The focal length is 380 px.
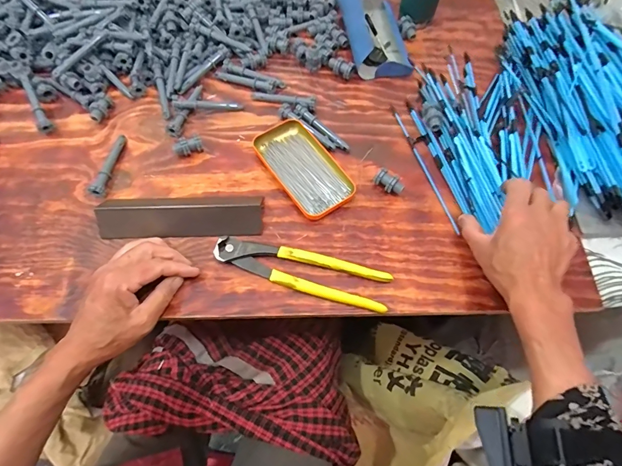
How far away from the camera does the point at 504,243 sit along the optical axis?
1.276 ft

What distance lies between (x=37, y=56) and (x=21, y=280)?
0.355m

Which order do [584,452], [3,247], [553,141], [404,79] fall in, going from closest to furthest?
1. [584,452]
2. [3,247]
3. [553,141]
4. [404,79]

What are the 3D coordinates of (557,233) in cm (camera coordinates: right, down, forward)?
(25.6, 0.0, 39.0)

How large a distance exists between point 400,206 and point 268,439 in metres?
0.376

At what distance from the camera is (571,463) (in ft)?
0.904

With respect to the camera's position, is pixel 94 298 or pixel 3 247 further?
pixel 3 247

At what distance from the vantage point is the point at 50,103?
1.798 ft

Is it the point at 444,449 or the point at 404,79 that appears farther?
the point at 404,79

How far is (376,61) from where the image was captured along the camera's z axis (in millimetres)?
595

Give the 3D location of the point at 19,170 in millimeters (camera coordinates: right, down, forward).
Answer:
(-387, -82, 502)

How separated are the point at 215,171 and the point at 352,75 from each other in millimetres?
263

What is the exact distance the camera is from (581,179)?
0.496 m

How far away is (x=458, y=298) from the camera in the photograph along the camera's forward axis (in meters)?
0.436

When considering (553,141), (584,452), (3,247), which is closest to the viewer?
(584,452)

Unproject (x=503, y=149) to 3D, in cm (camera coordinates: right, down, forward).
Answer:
(26.9, -11.6, 52.7)

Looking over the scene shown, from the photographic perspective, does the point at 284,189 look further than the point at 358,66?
No

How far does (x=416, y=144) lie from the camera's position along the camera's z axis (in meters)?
0.529

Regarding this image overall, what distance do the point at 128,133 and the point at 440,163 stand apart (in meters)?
0.433

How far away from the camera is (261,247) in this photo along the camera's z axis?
17.65 inches

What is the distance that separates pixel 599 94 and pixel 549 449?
1.483 feet

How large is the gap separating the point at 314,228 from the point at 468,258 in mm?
191

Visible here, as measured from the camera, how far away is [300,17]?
2.056ft
